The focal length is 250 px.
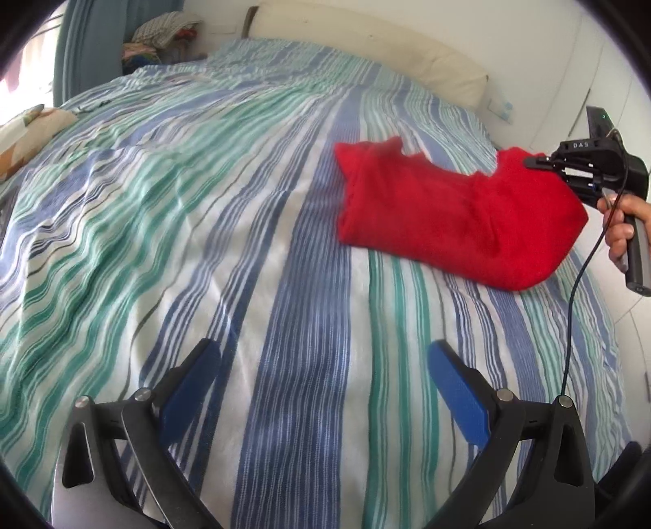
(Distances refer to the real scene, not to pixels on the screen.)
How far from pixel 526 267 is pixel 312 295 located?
0.254 metres

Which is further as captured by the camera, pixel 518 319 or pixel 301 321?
pixel 518 319

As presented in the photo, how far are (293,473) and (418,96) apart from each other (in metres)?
1.491

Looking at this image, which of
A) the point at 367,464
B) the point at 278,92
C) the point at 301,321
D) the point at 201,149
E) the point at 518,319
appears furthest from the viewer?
the point at 278,92

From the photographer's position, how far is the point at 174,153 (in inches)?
8.94

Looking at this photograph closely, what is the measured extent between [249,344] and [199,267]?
0.203 ft

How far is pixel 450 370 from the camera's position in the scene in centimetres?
8.5

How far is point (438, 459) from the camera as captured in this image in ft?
0.344

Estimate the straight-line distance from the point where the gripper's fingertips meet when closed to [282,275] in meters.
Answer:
0.053

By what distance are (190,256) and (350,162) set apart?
214 millimetres

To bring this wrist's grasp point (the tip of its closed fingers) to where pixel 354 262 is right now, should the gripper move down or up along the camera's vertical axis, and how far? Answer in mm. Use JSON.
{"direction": "up", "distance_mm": 40}

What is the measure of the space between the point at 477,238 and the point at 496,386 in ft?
0.533

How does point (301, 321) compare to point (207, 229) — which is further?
point (207, 229)

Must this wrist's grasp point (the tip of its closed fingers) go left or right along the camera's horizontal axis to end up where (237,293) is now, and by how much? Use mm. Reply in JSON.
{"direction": "left", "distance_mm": 51}

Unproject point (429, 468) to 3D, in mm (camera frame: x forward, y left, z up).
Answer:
(101, -63, -116)

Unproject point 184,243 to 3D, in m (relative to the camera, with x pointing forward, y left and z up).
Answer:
(0.158, 0.097, 0.018)

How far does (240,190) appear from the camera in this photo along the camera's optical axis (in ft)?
0.691

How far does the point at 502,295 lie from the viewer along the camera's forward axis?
216mm

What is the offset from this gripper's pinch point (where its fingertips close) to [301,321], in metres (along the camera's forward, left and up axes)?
(0.018, 0.012, 0.003)

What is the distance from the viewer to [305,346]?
138 mm

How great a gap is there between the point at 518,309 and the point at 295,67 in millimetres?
1348

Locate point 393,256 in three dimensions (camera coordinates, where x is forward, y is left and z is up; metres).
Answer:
(0.209, -0.062, 0.012)

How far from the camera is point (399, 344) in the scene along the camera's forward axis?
0.509 ft

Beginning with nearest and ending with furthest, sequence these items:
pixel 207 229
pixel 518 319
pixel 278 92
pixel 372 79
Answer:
pixel 207 229 → pixel 518 319 → pixel 278 92 → pixel 372 79

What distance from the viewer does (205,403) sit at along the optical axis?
0.331 feet

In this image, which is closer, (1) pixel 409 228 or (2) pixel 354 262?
(2) pixel 354 262

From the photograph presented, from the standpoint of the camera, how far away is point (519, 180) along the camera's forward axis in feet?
0.772
